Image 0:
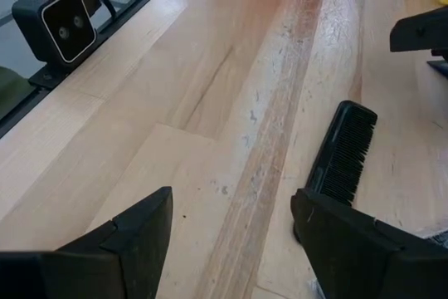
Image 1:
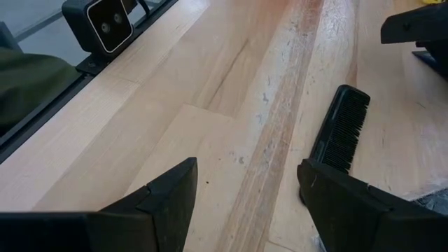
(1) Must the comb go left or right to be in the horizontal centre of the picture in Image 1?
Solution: left
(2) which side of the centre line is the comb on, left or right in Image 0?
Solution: right
